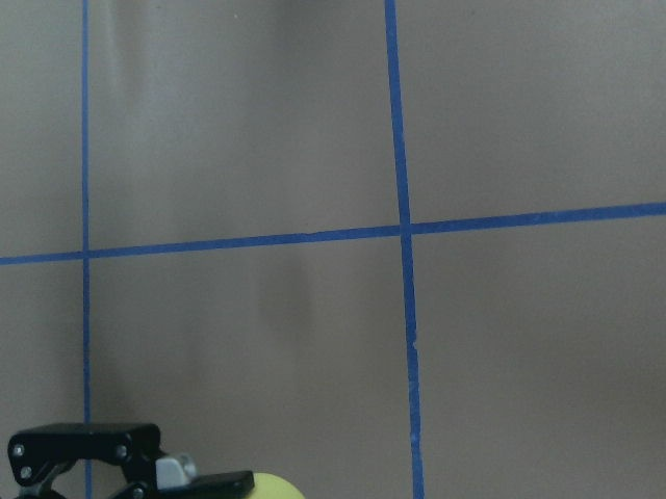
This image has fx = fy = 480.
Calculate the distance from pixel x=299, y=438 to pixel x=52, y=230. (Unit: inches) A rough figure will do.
16 inches
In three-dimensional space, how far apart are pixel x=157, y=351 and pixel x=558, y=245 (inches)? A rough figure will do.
17 inches
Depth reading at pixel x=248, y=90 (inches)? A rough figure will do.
20 inches
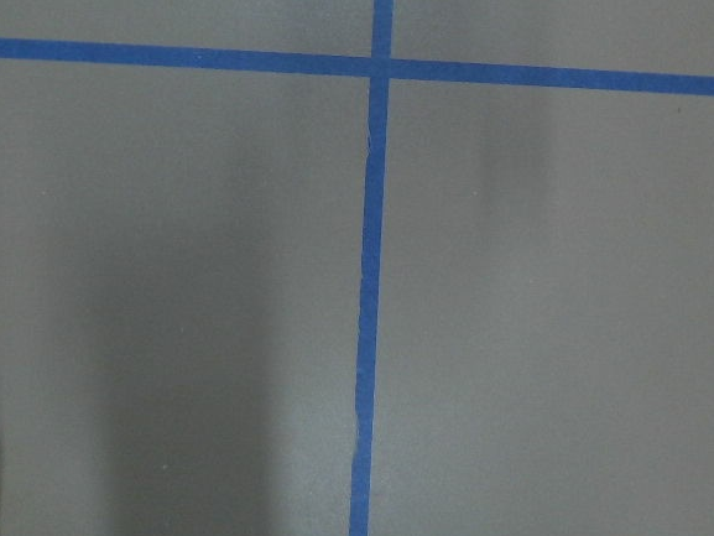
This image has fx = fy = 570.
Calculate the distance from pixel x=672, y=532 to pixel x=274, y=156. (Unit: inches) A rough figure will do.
12 inches
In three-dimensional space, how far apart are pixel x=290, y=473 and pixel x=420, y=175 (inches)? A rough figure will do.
7 inches
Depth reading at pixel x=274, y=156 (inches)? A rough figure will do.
12 inches
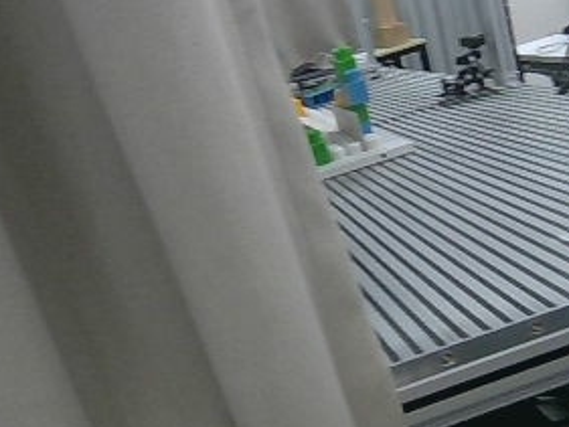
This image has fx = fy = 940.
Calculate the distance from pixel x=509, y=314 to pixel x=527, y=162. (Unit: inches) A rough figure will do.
20 inches
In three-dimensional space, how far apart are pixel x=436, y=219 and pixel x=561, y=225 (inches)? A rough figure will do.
7 inches
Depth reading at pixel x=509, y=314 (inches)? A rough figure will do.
33 inches
